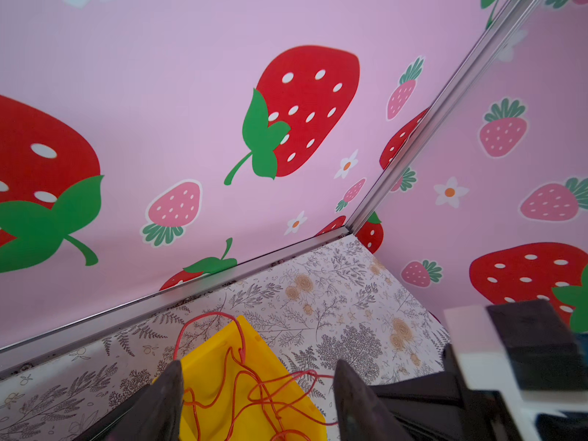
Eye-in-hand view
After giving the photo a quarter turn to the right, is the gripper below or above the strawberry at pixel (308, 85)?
above
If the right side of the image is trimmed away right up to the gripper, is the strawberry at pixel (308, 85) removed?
yes
